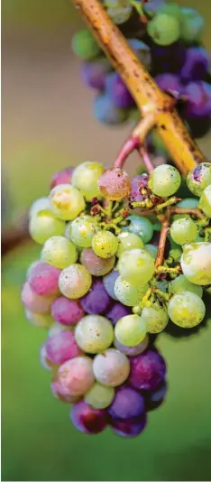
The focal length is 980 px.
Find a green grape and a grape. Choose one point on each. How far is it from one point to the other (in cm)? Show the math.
Green grape: at (87, 179), depth ≈ 34.1 cm
Grape: at (94, 333), depth ≈ 33.4 cm
Gap across the image ≈ 5.3 cm
Depth gap = 34.1 - 33.4 = 0.7 cm
Distance = sqrt(gap across the image^2 + depth gap^2) = sqrt(5.3^2 + 0.7^2) = 5.3 cm
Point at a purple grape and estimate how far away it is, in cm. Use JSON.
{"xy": [147, 371], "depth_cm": 33.9}
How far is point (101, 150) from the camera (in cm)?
36.7
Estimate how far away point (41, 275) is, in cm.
34.5
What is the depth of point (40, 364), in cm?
36.8
